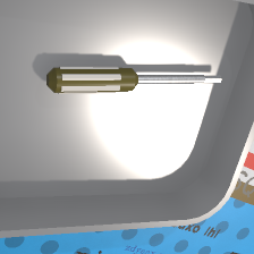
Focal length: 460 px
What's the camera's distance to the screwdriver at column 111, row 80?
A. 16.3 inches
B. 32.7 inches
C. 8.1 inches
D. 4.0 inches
C
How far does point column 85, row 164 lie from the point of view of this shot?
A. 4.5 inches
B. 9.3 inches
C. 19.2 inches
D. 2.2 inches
B
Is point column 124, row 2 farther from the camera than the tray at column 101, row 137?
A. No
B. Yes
A
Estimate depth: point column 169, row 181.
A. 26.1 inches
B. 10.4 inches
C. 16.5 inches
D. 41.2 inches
B
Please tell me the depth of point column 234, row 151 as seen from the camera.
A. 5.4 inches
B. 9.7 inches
B
